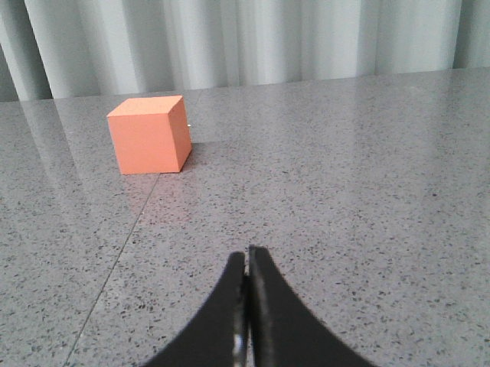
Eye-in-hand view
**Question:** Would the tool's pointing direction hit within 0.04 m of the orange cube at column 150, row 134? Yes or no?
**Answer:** No

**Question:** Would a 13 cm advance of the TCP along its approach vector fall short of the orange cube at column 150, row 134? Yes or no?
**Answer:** Yes

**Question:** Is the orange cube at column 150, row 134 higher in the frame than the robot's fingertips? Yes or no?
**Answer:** Yes

